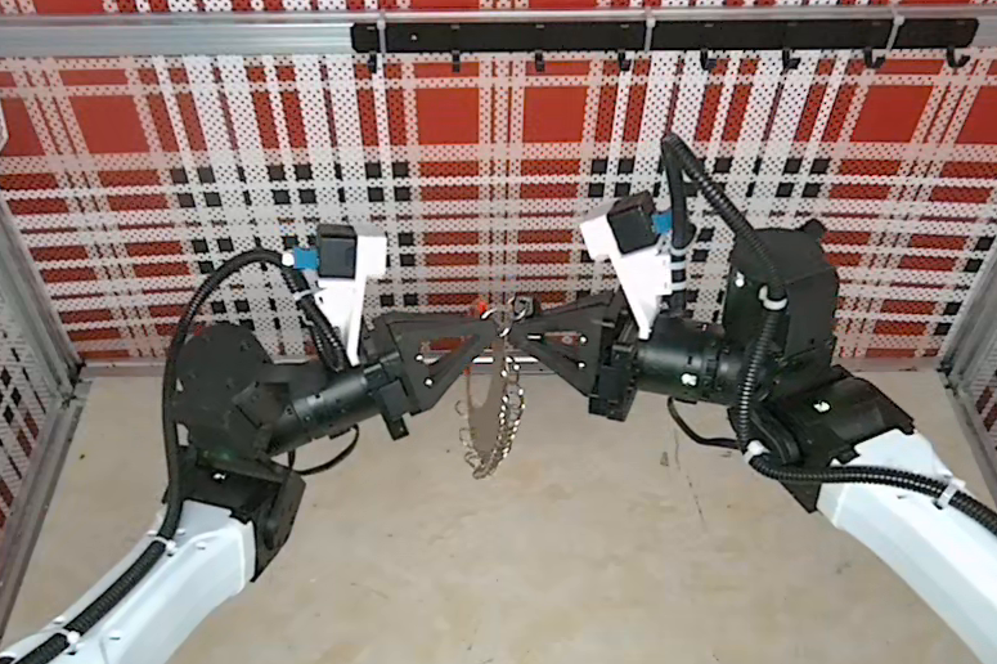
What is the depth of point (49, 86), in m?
0.988
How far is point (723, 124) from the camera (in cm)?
103.5
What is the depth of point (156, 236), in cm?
113.9
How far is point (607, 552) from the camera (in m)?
1.052
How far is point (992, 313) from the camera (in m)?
1.180
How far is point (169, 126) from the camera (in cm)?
103.3
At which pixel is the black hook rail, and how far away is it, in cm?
(878, 36), 91.0 cm
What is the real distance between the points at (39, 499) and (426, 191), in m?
0.597
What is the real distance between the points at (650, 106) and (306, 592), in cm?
64.6
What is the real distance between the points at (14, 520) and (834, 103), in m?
1.064
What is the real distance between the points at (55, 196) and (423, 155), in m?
0.432
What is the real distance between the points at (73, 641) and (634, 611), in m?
0.647
